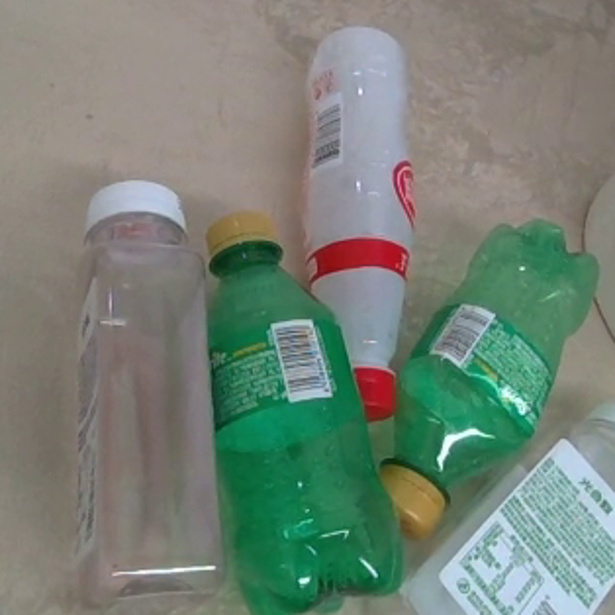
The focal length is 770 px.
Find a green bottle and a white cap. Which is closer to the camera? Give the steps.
Green bottle: pixel (310, 523), depth ≈ 25.8 cm
White cap: pixel (132, 196), depth ≈ 30.6 cm
Depths: 25.8 < 30.6
Closer to the camera: green bottle
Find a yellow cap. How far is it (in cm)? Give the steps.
Pixel: (418, 500)
Endpoints: (404, 467), (431, 534)
Apparent size = √((431 − 404)² + (534 − 467)²) = 72 px
Real size ≈ 2.7 cm
Depth = focal length × real size ÷ apparent size = 770 × 2.7 ÷ 72 = 28.9 cm
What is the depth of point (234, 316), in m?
0.294
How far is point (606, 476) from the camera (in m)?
0.328
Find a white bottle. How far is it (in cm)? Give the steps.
Pixel: (357, 183)
Endpoints: (306, 224), (412, 224)
Apparent size = 412 − 306 = 106 px
Real size ≈ 5.0 cm
Depth = focal length × real size ÷ apparent size = 770 × 5.0 ÷ 106 = 36.3 cm
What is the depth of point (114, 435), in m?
0.244
